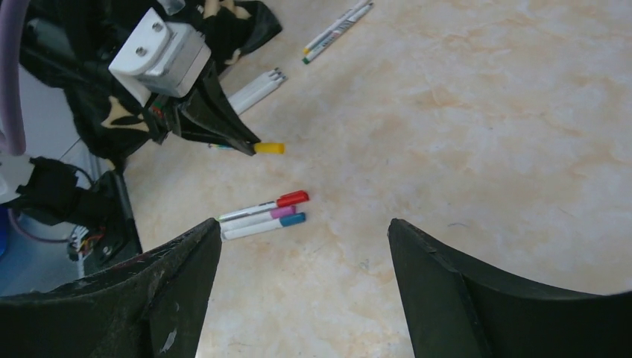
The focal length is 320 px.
<question>distance from fingertips to the purple cap located at (288, 210)? Give it in millimetres. Format: JSON</question>
<answer>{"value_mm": 249}</answer>
<question>distance from fingertips to the yellow cap located at (270, 148)? Give it in millimetres. Format: JSON</question>
<answer>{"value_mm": 195}</answer>
